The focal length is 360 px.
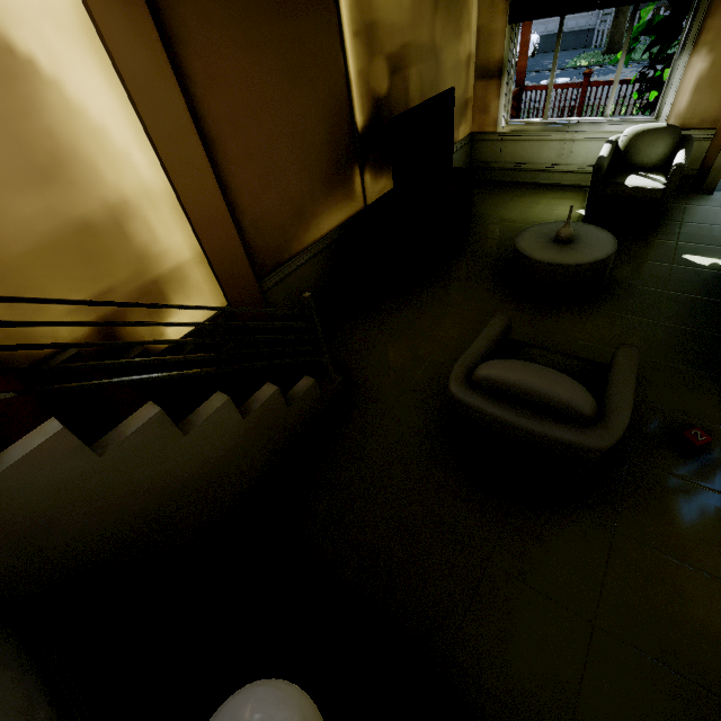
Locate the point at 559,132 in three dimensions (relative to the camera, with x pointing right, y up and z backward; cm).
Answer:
(272, 312, -493)

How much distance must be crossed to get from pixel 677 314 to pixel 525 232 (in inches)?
59.8

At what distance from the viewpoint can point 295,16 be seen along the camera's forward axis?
2648 mm

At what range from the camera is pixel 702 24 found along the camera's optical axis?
3719 millimetres

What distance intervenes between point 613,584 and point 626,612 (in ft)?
0.39

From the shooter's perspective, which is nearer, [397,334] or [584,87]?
[397,334]

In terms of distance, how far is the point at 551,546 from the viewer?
6.40ft

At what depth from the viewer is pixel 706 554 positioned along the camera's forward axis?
1822 millimetres

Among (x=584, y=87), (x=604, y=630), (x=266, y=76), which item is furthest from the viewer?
(x=584, y=87)

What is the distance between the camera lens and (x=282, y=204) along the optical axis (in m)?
3.07

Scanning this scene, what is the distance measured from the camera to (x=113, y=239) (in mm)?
2145

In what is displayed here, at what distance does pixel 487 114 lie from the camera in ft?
17.4

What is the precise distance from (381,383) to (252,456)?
1205 millimetres

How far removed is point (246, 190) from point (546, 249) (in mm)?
2753

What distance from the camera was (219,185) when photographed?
2.57 meters

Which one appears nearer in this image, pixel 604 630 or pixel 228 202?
pixel 604 630

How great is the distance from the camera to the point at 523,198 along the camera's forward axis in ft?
17.0

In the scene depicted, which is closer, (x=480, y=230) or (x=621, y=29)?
(x=480, y=230)

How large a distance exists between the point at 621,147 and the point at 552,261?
7.36ft

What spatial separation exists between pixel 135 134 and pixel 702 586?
12.5 feet

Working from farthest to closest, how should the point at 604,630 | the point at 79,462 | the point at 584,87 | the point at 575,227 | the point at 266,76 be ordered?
the point at 584,87 → the point at 575,227 → the point at 266,76 → the point at 604,630 → the point at 79,462

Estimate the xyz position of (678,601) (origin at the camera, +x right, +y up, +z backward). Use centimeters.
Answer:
(151, -114, -171)

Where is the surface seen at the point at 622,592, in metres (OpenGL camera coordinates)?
(1.28, -1.13, -1.76)
